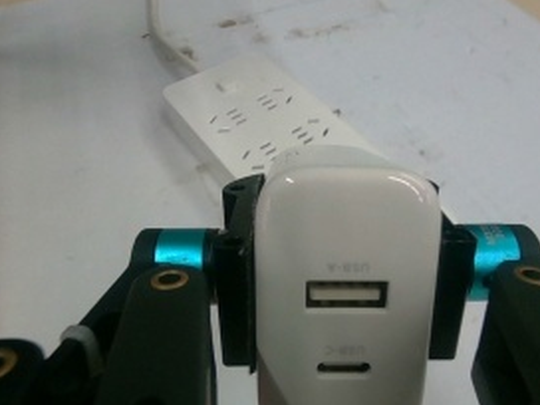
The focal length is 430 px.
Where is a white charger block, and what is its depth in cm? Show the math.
Pixel: (346, 302)
Edges: (257, 296), (431, 296)
Size in pixels = 431 - 257 = 174 px
Real size ≈ 3.4 cm
Depth = focal length × real size / size in pixels = 430 × 3.4 / 174 = 8.4 cm
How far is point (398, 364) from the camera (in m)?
0.09
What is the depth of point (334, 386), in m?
0.09
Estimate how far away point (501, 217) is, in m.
0.28
